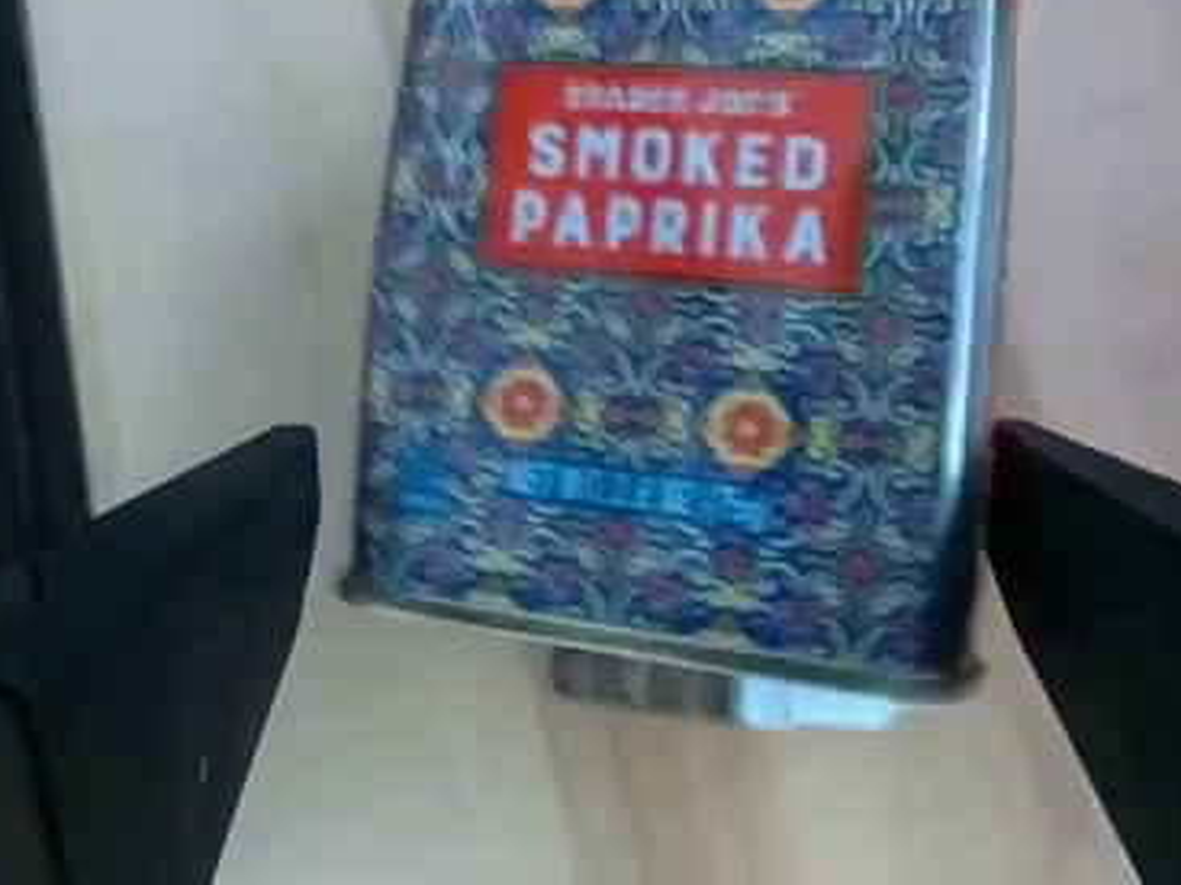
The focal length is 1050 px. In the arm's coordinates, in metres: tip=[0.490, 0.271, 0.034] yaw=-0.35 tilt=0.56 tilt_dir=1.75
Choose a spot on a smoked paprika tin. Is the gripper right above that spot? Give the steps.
Smoked paprika tin: pixel (699, 259)
Where the gripper would land: (676, 477)
Offset right in the picture ≈ 0.004 m
Offset up in the picture ≈ 0.021 m
Picture right, in the arm's axes = (cos(yaw), sin(yaw)) = (cos(-0.35), sin(-0.35)) = (0.939, -0.343)
Picture up, in the arm's axes = (-sin(yaw), cos(yaw)) = (0.343, 0.939)
Move = offset right × picture right + offset up × picture up = 0.004 × (0.939, -0.343) + 0.021 × (0.343, 0.939) = (0.011, 0.018) m
Target = tip + move = (0.490, 0.271) + (0.011, 0.018) = (0.501, 0.289) m
Distance to move = √(0.011² + 0.018²) = 0.021 m
Lined up (within 0.02 m)? 0.021 ≥ 0.02, so no
